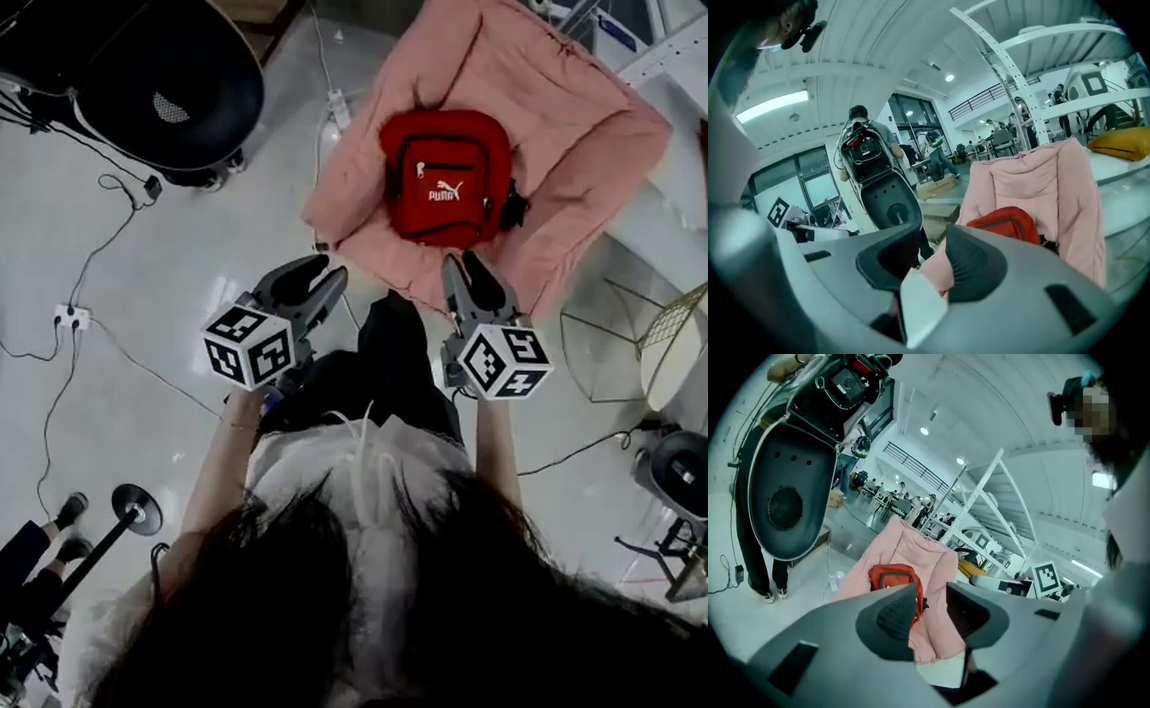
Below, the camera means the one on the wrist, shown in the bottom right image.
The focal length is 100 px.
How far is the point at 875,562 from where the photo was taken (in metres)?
0.512

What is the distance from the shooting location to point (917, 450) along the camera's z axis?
206.17 inches

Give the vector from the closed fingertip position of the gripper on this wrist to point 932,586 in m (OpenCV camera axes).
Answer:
(0.016, 0.351, 0.601)

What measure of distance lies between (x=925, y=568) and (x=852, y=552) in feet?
3.572

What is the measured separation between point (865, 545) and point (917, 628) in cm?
117.9

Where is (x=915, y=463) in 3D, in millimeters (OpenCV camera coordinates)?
(-764, -3864, 5420)

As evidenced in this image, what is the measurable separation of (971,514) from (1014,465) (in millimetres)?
1341

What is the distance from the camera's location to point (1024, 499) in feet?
6.570

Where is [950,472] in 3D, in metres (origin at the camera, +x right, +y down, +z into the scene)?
(1.351, -3.617, 5.894)

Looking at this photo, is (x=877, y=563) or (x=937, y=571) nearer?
(x=877, y=563)

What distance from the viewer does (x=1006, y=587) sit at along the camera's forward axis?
0.173 m

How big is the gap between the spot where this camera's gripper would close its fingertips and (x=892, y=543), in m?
0.615

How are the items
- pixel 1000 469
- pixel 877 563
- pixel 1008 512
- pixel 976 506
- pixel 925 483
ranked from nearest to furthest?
1. pixel 877 563
2. pixel 1000 469
3. pixel 976 506
4. pixel 1008 512
5. pixel 925 483

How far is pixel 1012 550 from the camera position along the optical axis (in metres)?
1.690

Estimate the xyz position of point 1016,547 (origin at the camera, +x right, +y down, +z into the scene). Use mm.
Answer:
(1380, 264, 1361)

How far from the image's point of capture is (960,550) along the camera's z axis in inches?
76.04

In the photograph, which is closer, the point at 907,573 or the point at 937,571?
the point at 907,573

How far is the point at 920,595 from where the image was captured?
0.543 m

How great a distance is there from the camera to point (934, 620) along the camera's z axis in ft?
1.636

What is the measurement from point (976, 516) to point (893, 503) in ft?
5.927

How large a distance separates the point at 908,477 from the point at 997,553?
567.4 cm

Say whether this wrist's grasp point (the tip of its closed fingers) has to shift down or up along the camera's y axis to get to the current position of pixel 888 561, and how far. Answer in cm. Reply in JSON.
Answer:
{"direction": "down", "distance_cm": 14.8}

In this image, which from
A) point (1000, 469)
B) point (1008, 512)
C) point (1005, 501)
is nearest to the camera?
point (1000, 469)

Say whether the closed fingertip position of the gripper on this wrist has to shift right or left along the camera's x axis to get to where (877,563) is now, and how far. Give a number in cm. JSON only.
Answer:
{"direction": "left", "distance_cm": 29.2}

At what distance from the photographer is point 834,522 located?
1.121 m

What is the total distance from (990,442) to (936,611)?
8.168 ft

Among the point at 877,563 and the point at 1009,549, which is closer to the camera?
the point at 877,563
